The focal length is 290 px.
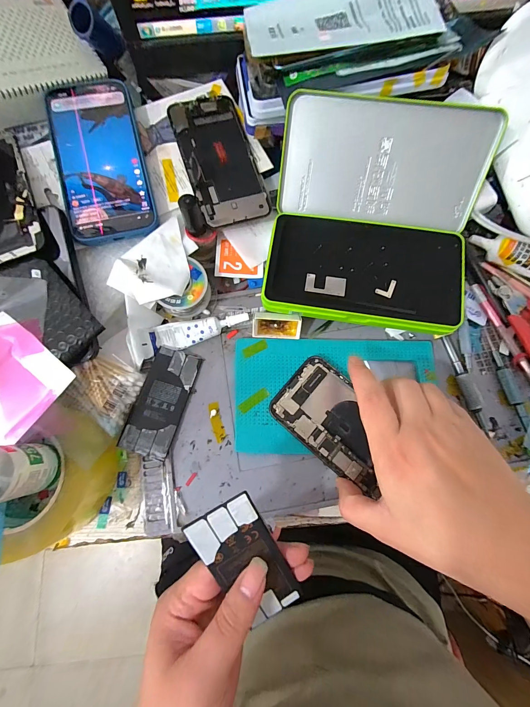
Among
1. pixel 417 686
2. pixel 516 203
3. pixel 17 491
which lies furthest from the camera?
pixel 516 203

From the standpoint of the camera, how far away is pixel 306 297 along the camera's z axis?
0.282 m

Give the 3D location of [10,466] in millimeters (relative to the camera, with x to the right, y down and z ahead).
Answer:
(-172, 76, 196)

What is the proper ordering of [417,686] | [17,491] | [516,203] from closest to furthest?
[17,491]
[417,686]
[516,203]

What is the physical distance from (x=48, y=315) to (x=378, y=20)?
15.34 inches

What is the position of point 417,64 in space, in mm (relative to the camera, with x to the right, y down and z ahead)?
(140, -264, 264)

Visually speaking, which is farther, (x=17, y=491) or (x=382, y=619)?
(x=382, y=619)

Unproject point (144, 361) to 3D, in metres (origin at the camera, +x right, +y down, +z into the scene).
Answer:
(-0.122, 0.008, 0.295)

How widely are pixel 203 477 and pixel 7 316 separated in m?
0.221

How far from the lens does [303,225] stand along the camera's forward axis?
0.298m

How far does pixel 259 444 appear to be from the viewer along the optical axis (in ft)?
0.899

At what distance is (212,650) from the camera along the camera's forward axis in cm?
16.8

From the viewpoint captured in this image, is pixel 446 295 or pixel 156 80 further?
pixel 156 80

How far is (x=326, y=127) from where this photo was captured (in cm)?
27.2

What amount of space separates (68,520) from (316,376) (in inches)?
9.78

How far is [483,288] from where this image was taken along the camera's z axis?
0.303 metres

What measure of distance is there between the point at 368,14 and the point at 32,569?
4.552 ft

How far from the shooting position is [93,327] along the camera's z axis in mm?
249

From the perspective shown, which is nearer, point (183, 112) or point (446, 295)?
point (446, 295)

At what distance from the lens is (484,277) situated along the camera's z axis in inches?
11.85

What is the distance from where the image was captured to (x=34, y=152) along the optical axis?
287 mm

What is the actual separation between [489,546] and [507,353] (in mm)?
210

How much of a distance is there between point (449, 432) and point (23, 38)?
1.697ft
